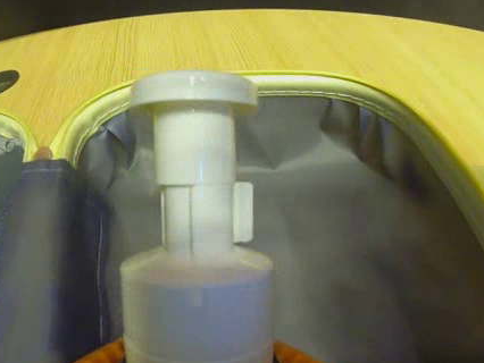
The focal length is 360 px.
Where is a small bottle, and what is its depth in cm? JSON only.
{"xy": [200, 280], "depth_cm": 8.6}
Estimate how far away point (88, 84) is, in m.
0.356
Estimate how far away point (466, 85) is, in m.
0.344
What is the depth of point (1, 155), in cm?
21.8
